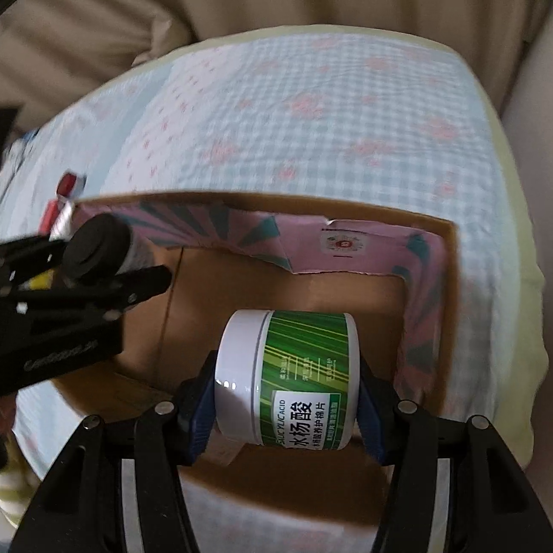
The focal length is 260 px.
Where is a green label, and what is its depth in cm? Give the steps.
Position in the image: (305, 367)
Endpoints: (261, 378), (348, 382)
Size in pixels = √((348 − 261)² + (382 − 378)²) = 87 px
Real size ≈ 3.1 cm
Depth = focal length × real size ÷ size in pixels = 260 × 3.1 ÷ 87 = 9.3 cm
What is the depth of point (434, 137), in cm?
21.8
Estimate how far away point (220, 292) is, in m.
0.229
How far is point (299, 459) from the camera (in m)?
0.150
